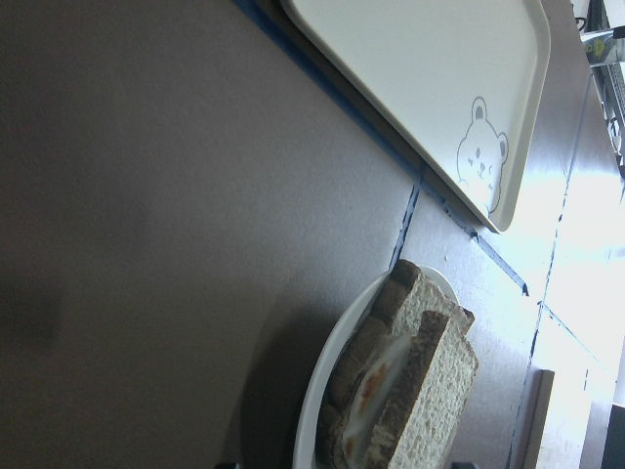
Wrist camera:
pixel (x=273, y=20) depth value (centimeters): 24.0
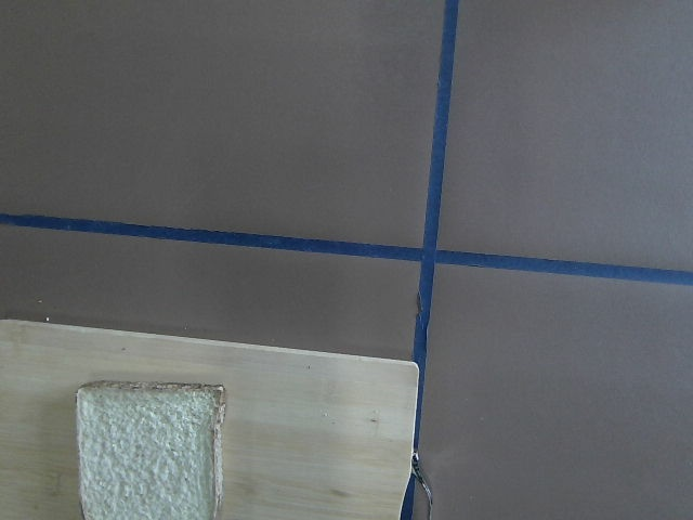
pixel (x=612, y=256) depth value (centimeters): 37.6
